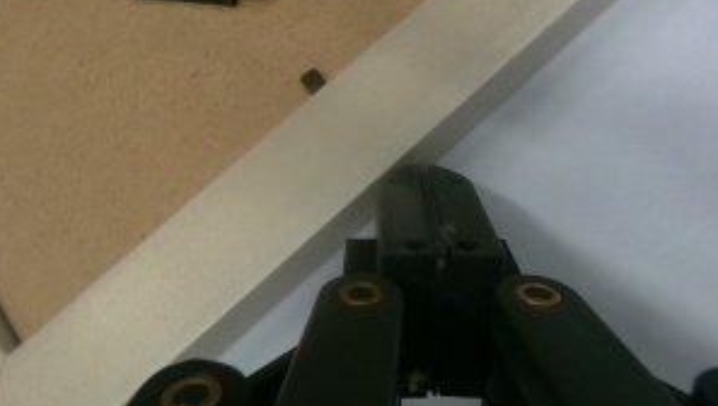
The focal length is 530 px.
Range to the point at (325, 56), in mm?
About 133 mm
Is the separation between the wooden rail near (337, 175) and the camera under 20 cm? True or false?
True
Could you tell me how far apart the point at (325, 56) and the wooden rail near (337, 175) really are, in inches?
About 1.4 in
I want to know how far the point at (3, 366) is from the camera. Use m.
About 0.127 m
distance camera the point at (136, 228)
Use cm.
About 13.2 cm
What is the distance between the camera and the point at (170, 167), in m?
About 0.136 m
